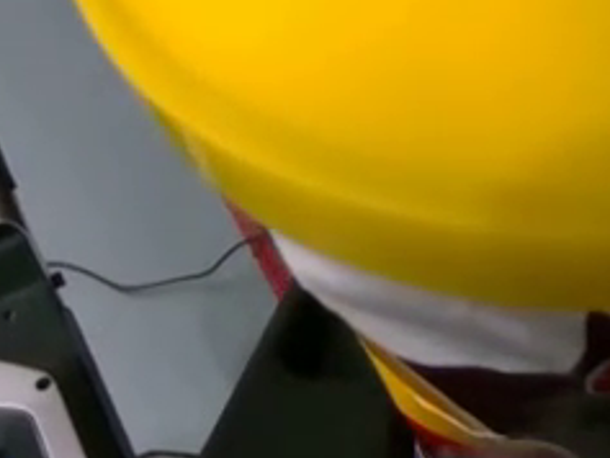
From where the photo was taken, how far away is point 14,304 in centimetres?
53.5

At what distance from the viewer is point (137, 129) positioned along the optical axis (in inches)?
61.93

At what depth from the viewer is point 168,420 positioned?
131.6 centimetres

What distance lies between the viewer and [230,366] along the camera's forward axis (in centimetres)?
131.9

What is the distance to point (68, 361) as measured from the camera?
51.2 centimetres

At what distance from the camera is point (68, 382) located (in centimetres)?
50.5

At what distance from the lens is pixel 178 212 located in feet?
4.84

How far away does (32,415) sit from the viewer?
49.5 centimetres

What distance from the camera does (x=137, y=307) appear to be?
1.41 m
